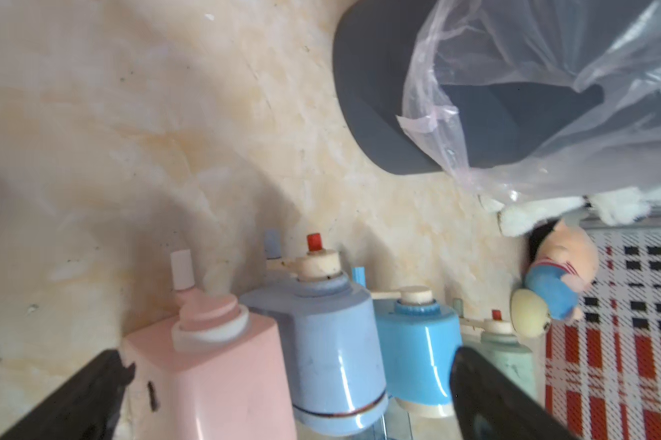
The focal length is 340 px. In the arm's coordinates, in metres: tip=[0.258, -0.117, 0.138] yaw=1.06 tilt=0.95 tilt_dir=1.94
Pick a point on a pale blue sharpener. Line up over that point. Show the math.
Pale blue sharpener: at (321, 308)
Spot straight below the gripper: (172, 324)
Error right in the image ~ 0.070 m
Error up in the image ~ 0.002 m
Image right, in the arm's axes = (cos(yaw), sin(yaw)) = (cos(1.06), sin(1.06)) = (0.489, 0.872)
Image up, in the arm's axes = (-sin(yaw), cos(yaw)) = (-0.872, 0.489)
Move = error right * image right + error up * image up = 0.070 * (0.489, 0.872) + 0.002 * (-0.872, 0.489) = (0.032, 0.062) m
Target = tip + move = (0.258, -0.117) + (0.032, 0.062) = (0.290, -0.055) m
Length of the move = sqrt(0.032**2 + 0.062**2) = 0.070 m
Lined up before the move (within 0.02 m)? 0.070 >= 0.02, so no
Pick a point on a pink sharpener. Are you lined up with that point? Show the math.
Pink sharpener: at (211, 410)
Spot straight below the gripper: (172, 324)
Error right in the image ~ 0.005 m
Error up in the image ~ -0.026 m
Image right, in the arm's axes = (cos(yaw), sin(yaw)) = (cos(1.06), sin(1.06)) = (0.489, 0.872)
Image up, in the arm's axes = (-sin(yaw), cos(yaw)) = (-0.872, 0.489)
Move = error right * image right + error up * image up = 0.005 * (0.489, 0.872) + (-0.026) * (-0.872, 0.489) = (0.025, -0.008) m
Target = tip + move = (0.258, -0.117) + (0.025, -0.008) = (0.283, -0.125) m
Length of the move = sqrt(0.025**2 + (-0.008)**2) = 0.026 m
Lined up (within 0.02 m)? 0.026 >= 0.02, so no
